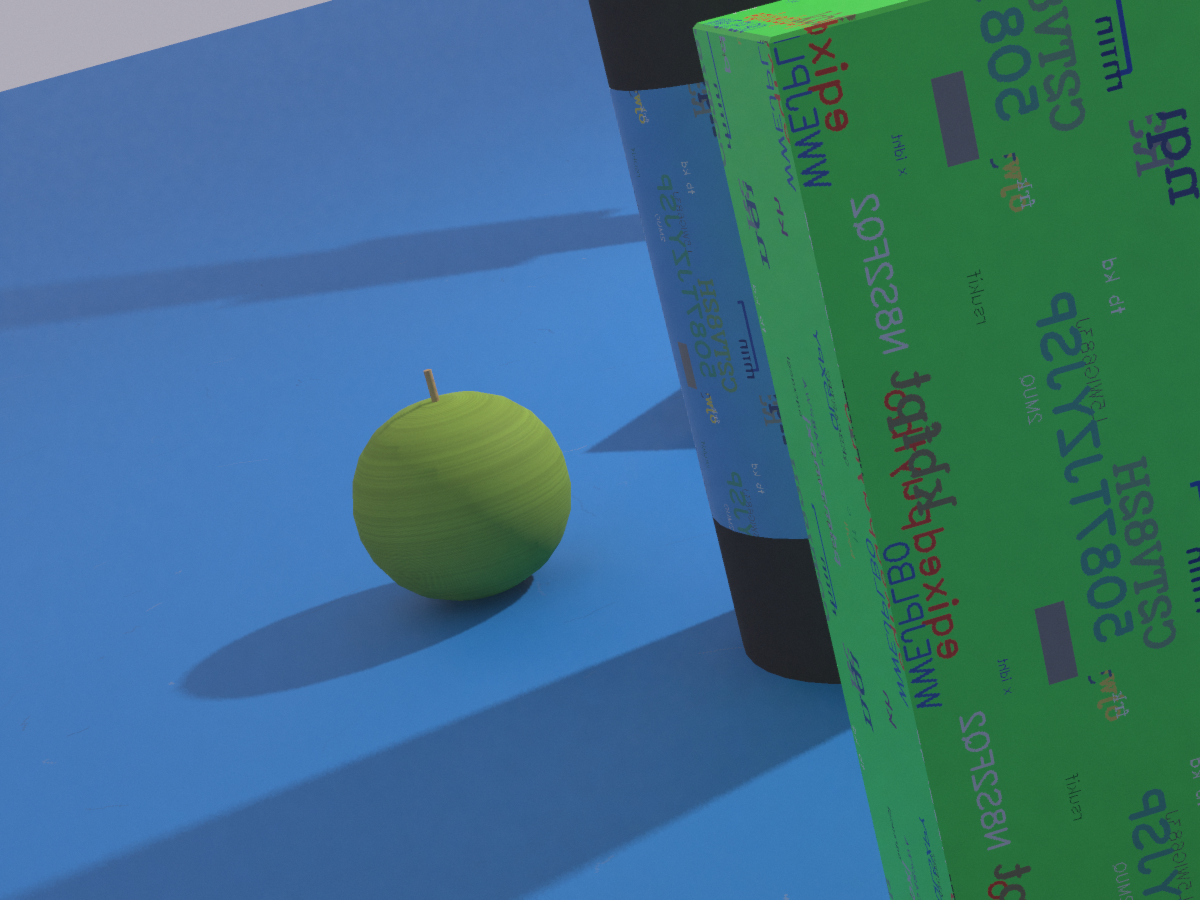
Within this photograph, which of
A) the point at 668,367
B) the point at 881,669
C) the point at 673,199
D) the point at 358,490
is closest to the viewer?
the point at 881,669

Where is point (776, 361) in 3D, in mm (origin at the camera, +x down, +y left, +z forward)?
(-16, -31, 364)

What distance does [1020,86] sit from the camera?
312 millimetres

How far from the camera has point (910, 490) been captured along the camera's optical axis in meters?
0.325

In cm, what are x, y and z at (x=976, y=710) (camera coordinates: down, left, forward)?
(4.3, -6.2, 33.6)

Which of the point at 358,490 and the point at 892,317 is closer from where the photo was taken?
the point at 892,317

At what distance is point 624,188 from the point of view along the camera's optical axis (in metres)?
1.322

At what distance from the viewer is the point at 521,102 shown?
1939mm

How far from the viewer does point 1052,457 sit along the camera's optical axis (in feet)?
1.076

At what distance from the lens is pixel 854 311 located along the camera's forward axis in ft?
1.037

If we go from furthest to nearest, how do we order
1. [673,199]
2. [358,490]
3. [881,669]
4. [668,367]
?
[668,367]
[358,490]
[673,199]
[881,669]

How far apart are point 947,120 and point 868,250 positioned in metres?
0.023

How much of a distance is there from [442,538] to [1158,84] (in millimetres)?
333

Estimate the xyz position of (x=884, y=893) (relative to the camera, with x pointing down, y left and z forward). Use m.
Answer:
(0.090, -0.058, 0.415)

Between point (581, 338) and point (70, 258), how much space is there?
82.9cm

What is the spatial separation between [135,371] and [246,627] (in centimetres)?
49.5

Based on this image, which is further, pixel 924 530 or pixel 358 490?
pixel 358 490

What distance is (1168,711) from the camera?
13.49 inches

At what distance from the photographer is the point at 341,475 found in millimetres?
821

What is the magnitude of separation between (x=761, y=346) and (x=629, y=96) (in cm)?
6.8

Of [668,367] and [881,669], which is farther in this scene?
[668,367]

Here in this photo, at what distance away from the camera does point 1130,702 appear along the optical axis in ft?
1.119

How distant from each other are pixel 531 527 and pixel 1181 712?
299mm
